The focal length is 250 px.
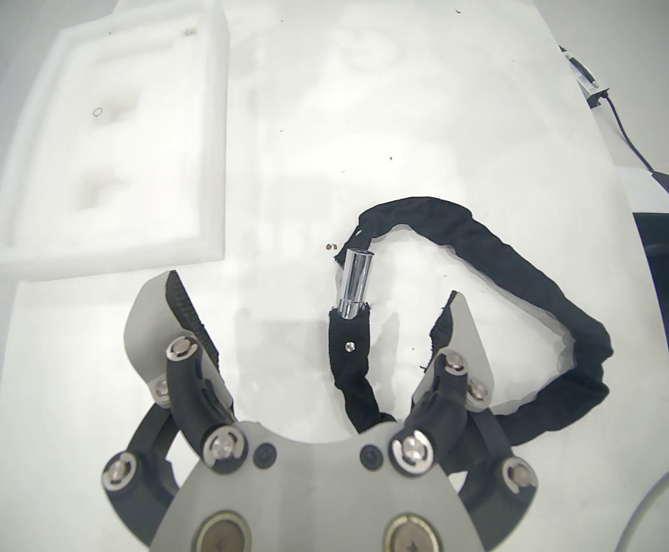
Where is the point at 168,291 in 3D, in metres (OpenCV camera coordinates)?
(-0.054, 0.004, 0.087)

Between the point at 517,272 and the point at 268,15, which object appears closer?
the point at 517,272

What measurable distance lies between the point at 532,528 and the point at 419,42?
0.470 meters

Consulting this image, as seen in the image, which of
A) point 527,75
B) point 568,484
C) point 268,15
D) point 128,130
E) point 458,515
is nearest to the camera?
point 458,515

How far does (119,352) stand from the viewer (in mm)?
201

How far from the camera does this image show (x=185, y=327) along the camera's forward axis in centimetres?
8.7

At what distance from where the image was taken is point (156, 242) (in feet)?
0.586

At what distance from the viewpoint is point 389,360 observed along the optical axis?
0.191m

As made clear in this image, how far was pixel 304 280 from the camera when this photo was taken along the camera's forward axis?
209 mm

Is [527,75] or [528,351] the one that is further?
[527,75]

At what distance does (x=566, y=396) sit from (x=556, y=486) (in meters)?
0.070

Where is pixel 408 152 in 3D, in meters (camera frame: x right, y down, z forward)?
(0.085, -0.123, 0.236)

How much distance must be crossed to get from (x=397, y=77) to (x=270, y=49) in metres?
0.151

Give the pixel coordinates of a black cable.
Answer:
[622,130]

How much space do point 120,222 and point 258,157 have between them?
0.132 meters

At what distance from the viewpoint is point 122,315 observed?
20.8 centimetres

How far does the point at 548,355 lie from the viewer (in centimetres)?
18.5

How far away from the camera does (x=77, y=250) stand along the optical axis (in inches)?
7.11
